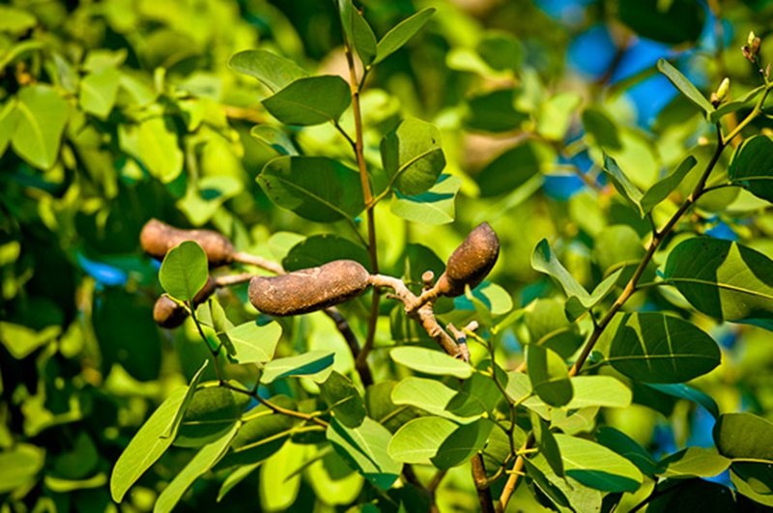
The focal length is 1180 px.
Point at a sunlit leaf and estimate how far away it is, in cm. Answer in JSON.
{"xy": [661, 349], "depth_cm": 62.8}
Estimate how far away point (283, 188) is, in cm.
66.5
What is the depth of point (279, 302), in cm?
60.3
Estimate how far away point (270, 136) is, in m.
0.675
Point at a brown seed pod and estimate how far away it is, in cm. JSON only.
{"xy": [308, 288], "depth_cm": 60.1}
